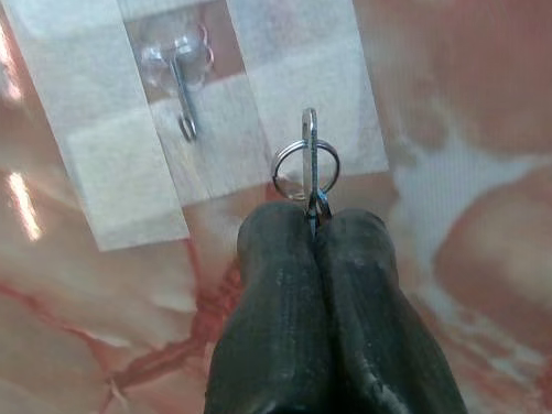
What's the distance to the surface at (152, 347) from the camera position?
About 6 inches
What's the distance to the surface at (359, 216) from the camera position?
About 4 inches
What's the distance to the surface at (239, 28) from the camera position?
About 5 inches
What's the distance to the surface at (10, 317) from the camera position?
About 7 inches
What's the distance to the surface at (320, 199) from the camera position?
About 5 inches
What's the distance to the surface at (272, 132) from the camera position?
About 5 inches
